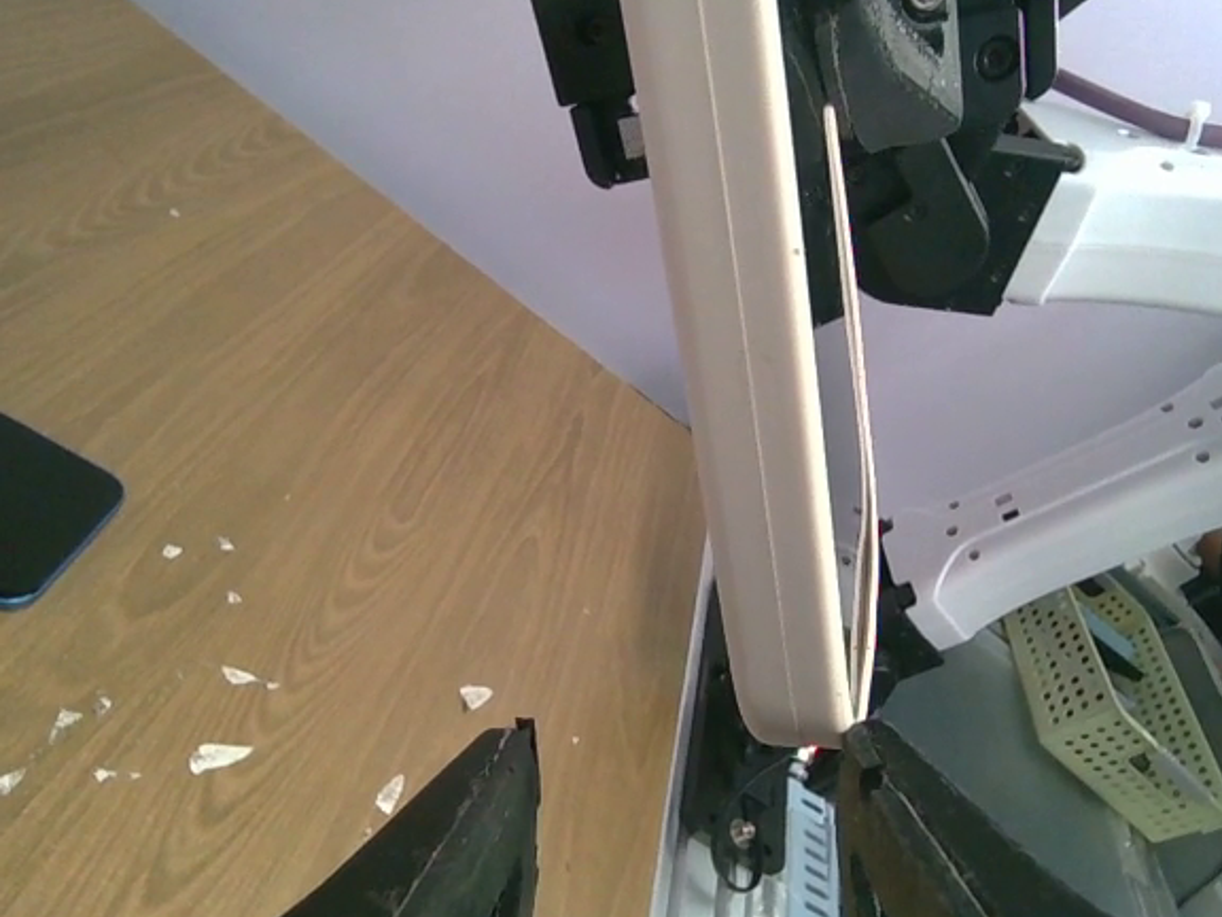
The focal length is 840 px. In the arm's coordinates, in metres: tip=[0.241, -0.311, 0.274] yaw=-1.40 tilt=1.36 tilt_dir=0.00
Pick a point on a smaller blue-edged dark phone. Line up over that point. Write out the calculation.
Smaller blue-edged dark phone: pixel (58, 499)
Spot straight below the gripper: below the image
Gap right in the image ≈ -0.108 m
Gap up in the image ≈ 0.189 m
Image right, in the arm's axes = (cos(yaw), sin(yaw)) = (cos(-1.40), sin(-1.40)) = (0.170, -0.985)
Image up, in the arm's axes = (-sin(yaw), cos(yaw)) = (0.985, 0.170)
Move = gap right * image right + gap up * image up = -0.108 * (0.170, -0.985) + 0.189 * (0.985, 0.170) = (0.168, 0.139) m
Goal = tip + move = (0.241, -0.311) + (0.168, 0.139) = (0.409, -0.172) m
Distance to move = sqrt(0.168^2 + 0.139^2) = 0.218 m
Lined up before moving (within 0.02 m)? 0.218 >= 0.02, so no
